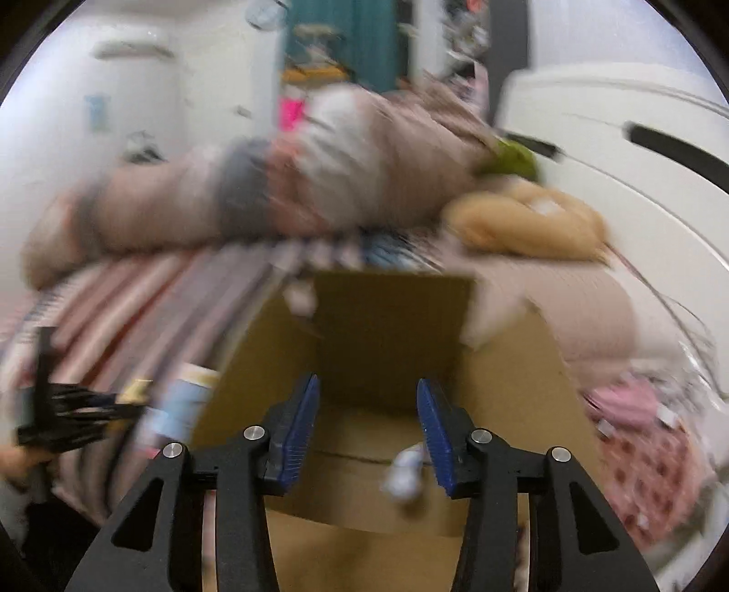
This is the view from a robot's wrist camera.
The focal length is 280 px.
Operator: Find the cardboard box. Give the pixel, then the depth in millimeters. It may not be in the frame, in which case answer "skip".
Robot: [392, 327], 227 mm
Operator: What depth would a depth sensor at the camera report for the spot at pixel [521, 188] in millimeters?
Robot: Approximately 528 mm.
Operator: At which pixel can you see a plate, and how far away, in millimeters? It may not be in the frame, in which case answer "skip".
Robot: skip
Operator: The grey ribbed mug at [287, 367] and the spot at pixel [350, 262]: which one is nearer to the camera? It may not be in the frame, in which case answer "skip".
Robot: skip
